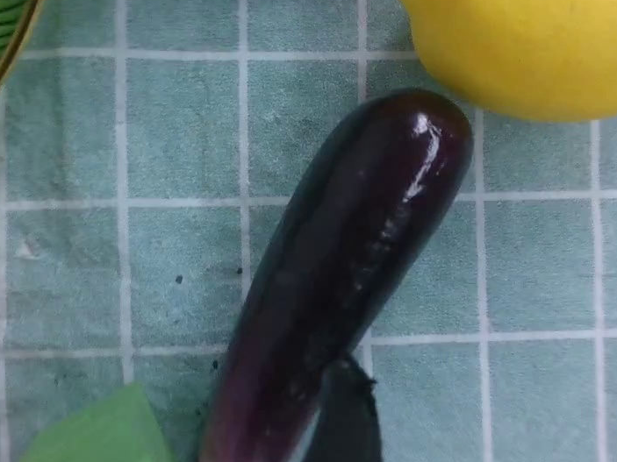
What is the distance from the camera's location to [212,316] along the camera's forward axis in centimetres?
26.0

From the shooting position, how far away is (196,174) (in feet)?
0.857

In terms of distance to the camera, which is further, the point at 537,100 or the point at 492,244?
the point at 492,244

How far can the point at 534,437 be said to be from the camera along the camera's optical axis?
27.0cm

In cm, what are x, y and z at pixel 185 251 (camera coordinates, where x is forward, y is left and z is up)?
(26.0, 4.1, -0.7)

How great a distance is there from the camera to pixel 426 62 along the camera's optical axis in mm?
239

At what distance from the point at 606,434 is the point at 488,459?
0.133 feet

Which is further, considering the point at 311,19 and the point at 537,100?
the point at 311,19

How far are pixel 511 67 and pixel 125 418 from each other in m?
0.147

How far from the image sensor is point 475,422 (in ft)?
0.881

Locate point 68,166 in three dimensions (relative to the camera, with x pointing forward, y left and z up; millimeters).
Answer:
(258, 79, 21)

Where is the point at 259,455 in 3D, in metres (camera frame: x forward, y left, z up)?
(0.225, 0.014, -0.064)

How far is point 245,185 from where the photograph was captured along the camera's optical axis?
263 millimetres

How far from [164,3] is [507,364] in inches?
6.54

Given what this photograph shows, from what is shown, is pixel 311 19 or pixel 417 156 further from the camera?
pixel 311 19

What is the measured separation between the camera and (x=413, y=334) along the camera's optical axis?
0.876 ft

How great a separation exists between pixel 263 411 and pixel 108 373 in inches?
2.49

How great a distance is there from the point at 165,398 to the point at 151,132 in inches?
3.47

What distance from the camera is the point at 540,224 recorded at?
27.1cm

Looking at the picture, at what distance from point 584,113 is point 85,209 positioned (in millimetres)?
156

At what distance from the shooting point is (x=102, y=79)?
0.259 m
